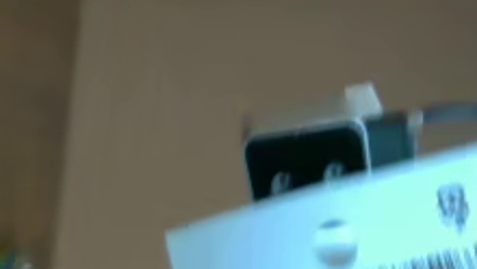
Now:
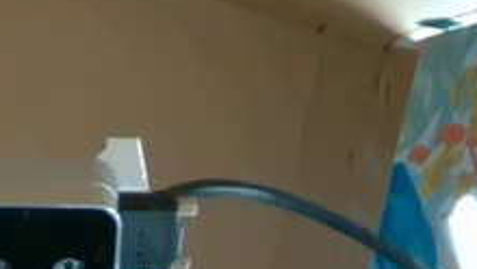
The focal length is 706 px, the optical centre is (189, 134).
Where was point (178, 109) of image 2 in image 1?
[431, 88]
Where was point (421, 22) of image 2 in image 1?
out of view
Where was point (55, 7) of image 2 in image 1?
[289, 19]
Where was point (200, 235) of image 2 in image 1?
out of view
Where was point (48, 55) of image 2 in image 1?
[293, 65]
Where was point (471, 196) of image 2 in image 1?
out of view
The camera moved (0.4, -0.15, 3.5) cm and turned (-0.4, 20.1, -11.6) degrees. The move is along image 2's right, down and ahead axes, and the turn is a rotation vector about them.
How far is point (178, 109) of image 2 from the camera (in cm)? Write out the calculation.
In image 1: (431, 88)
Lens distortion: small
Without the rotation = (431, 88) rotated by (0.4, -20.1, 11.6) degrees = (181, 108)
Parallax in x = 181 - 178 = 3 px, too small to triangulate
Depth by eye ≈ 90.2 cm
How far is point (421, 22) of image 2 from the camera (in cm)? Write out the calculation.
In image 1: out of view, so can't triangulate
Depth by eye ≈ 81.9 cm
